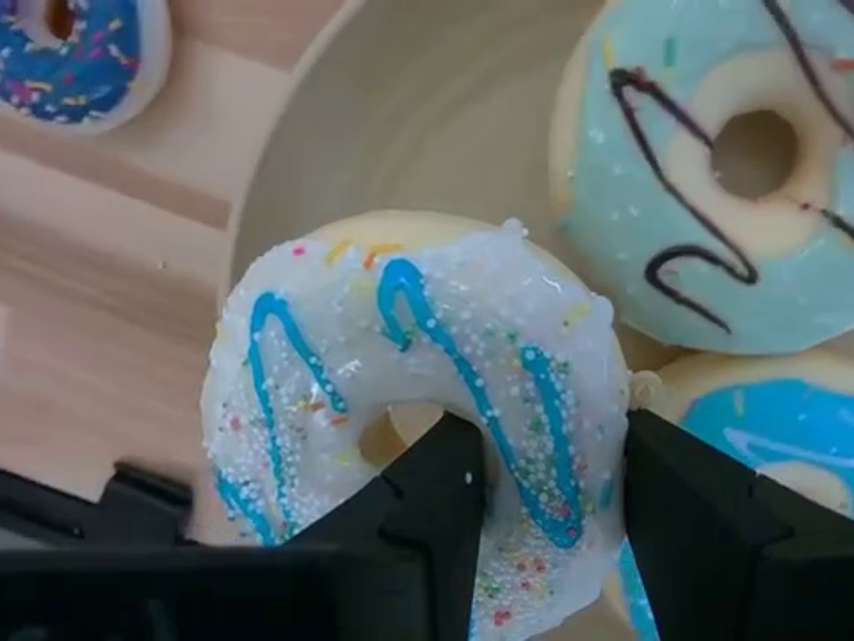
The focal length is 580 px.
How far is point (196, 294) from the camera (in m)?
0.16
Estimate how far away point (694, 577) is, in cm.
7.2
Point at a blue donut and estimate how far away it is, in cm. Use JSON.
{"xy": [821, 472], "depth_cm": 11.7}
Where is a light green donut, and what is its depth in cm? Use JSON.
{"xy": [794, 161], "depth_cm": 11.7}
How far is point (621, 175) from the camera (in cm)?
10.7
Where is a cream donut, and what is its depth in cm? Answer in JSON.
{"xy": [402, 357], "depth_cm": 9.0}
